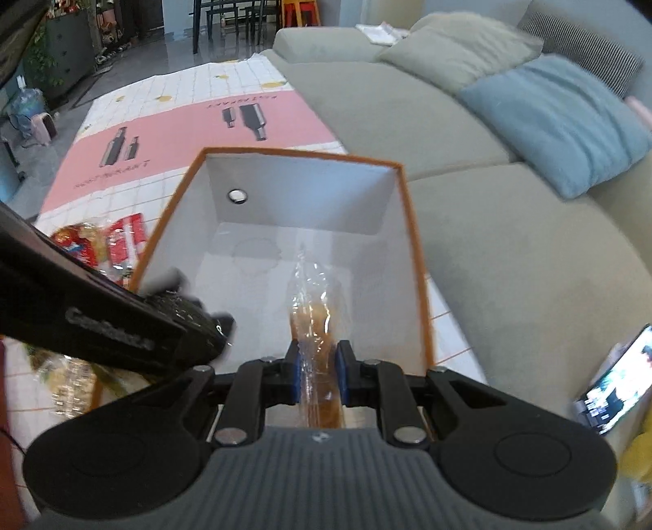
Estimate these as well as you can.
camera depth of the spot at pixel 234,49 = 95.6 inches
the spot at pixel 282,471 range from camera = 1.8 inches
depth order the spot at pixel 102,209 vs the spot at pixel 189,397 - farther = the spot at pixel 102,209
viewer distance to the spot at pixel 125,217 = 14.8 inches
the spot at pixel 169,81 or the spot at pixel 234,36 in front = the spot at pixel 169,81
